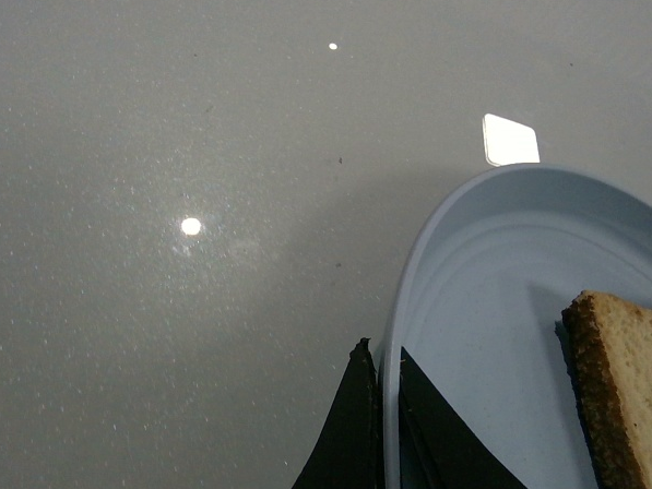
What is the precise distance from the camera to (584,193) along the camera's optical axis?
0.499ft

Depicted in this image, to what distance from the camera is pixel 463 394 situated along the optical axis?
119mm

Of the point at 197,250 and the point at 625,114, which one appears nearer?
the point at 197,250

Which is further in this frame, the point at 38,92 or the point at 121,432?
the point at 38,92

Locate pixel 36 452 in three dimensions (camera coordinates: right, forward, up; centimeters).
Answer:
(-6.6, 9.8, -4.7)

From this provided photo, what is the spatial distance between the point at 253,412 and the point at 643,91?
11.60 inches

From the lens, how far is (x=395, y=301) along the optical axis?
9.7cm

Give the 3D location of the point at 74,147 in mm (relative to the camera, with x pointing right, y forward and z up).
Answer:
(-77, 133, 29)

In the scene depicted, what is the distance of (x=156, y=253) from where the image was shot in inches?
4.93

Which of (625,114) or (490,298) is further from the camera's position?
(625,114)

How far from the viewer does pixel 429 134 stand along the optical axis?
183 mm

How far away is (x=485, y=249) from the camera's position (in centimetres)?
14.6

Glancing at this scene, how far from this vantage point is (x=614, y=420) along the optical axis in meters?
0.118

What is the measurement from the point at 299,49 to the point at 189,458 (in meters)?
0.156

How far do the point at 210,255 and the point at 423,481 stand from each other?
8.6 cm

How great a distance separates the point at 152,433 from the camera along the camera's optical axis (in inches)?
4.14

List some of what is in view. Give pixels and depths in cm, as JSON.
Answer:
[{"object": "bread", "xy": [623, 397], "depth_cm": 11.9}, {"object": "plate", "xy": [492, 310], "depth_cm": 13.8}]

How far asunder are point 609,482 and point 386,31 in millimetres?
195
